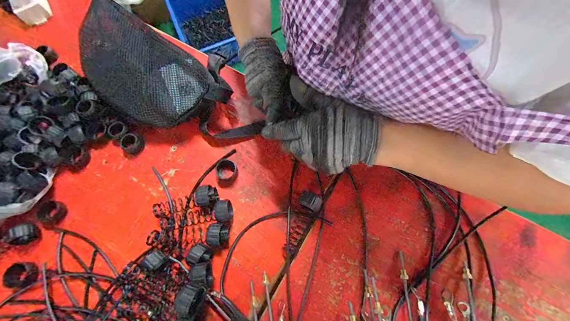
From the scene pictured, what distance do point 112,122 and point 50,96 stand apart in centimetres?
11.0

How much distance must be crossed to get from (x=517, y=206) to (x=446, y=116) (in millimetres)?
145

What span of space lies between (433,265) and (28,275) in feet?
1.80

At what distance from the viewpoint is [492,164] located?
0.29 m

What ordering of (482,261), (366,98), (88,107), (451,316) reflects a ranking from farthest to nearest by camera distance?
(88,107) → (482,261) → (451,316) → (366,98)

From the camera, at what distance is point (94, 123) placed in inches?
15.37

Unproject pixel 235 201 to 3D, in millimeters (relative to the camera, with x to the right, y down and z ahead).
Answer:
(-75, 62, 365)

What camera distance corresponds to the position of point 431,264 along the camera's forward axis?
319 millimetres

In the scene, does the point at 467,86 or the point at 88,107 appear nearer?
the point at 467,86

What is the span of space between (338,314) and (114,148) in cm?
41.6

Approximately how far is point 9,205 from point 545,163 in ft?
2.00

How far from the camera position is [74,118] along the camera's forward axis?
0.39 metres

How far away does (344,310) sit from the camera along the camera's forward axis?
0.998ft

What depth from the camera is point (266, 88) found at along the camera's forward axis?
30.0 cm

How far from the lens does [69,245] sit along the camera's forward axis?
1.144ft

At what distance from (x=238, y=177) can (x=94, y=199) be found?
22.4 centimetres

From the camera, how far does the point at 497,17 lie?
150 mm

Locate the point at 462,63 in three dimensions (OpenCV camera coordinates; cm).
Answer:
(12.9, -7.0, 17.6)

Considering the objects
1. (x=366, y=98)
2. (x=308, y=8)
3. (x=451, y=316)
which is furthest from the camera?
(x=451, y=316)

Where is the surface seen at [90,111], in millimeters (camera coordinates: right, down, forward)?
(-316, -80, 393)

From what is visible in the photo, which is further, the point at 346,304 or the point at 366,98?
the point at 346,304

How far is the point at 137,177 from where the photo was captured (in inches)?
15.10
